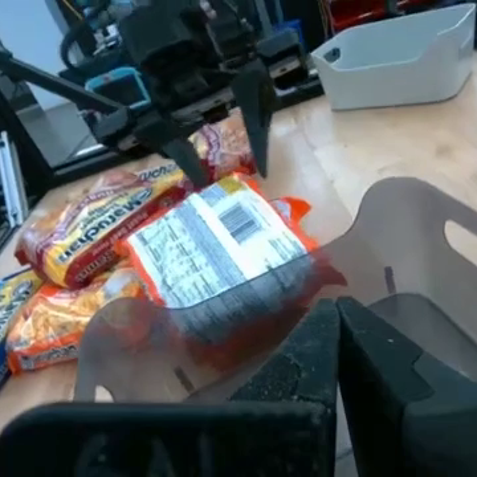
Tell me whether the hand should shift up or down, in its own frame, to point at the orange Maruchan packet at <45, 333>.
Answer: The gripper should go down.
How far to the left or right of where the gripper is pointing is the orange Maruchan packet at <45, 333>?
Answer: 19.1 cm left, more or less.
